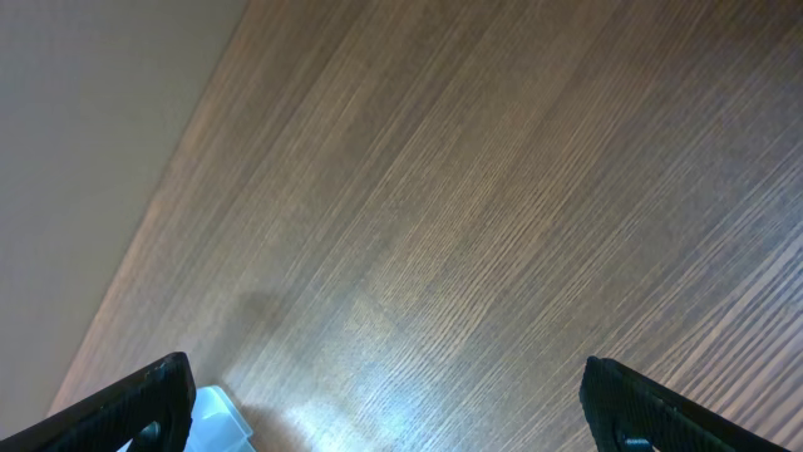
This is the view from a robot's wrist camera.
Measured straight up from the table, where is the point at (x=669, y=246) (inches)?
0.0
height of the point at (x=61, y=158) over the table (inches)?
3.9
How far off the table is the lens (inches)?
12.9
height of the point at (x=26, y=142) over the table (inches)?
5.1
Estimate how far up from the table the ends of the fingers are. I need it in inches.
9.4
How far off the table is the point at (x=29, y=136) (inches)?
5.1
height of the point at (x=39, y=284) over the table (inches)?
2.8
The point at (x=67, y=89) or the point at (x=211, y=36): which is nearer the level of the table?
point at (x=211, y=36)
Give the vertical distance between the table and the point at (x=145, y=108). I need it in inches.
1.9
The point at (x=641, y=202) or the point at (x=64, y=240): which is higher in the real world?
point at (x=64, y=240)
